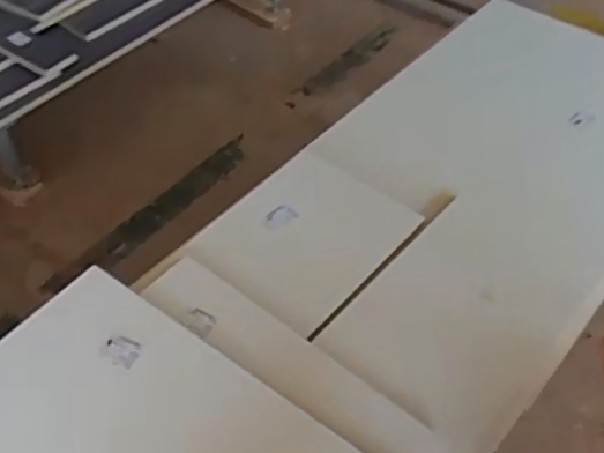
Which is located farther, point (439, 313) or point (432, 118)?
point (432, 118)

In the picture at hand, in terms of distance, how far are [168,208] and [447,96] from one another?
94.4 centimetres

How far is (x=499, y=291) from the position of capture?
1.014 m

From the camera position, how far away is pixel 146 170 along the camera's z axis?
2107 millimetres

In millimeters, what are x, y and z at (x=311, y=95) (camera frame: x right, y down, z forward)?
(30, -417, 2219)

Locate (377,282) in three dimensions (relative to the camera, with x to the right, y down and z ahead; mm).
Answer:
(110, 82, 1021)

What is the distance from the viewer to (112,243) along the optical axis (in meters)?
1.869

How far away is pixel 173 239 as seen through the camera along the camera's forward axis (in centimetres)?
186.2

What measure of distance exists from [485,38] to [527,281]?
21.34 inches

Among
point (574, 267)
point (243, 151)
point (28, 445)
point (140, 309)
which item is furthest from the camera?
point (243, 151)

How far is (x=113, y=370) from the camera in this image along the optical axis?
2.907 feet

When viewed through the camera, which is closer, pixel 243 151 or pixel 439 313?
pixel 439 313

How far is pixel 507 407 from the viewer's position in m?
0.883

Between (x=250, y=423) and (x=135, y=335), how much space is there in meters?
0.195

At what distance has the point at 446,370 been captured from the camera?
0.922 meters

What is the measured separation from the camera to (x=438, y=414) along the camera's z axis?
861 mm

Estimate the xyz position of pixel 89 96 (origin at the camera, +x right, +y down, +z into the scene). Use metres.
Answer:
(-0.575, -0.351, 1.898)

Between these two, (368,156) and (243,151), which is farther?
(243,151)

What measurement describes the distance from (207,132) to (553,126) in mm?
1179

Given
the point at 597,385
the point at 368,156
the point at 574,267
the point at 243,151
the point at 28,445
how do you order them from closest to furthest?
1. the point at 28,445
2. the point at 574,267
3. the point at 368,156
4. the point at 597,385
5. the point at 243,151

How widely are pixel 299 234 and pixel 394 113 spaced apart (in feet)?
1.128

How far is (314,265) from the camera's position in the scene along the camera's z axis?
1045 millimetres

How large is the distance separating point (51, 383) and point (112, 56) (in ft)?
4.027
